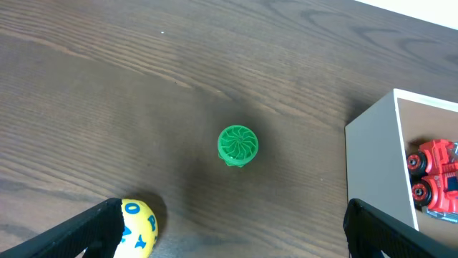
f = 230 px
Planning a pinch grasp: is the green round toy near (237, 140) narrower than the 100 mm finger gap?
Yes.
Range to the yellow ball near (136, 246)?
It's about 20.3 cm away.
